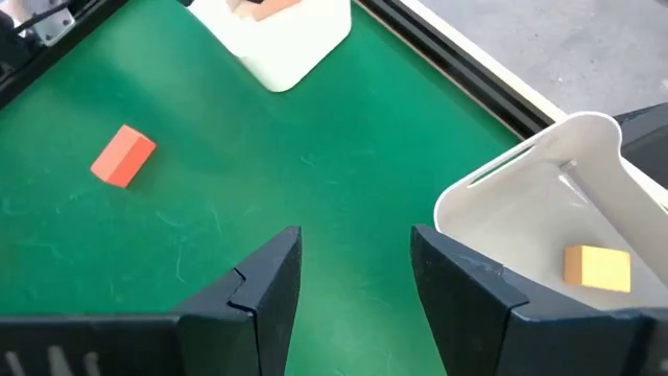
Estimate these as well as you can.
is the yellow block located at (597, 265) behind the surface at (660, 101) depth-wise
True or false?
False
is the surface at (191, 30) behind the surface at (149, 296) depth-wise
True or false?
True
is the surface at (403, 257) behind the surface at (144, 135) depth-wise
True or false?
False
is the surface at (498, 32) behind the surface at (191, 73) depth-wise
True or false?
True
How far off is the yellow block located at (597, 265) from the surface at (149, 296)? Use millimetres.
399
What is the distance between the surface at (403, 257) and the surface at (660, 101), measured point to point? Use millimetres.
1252
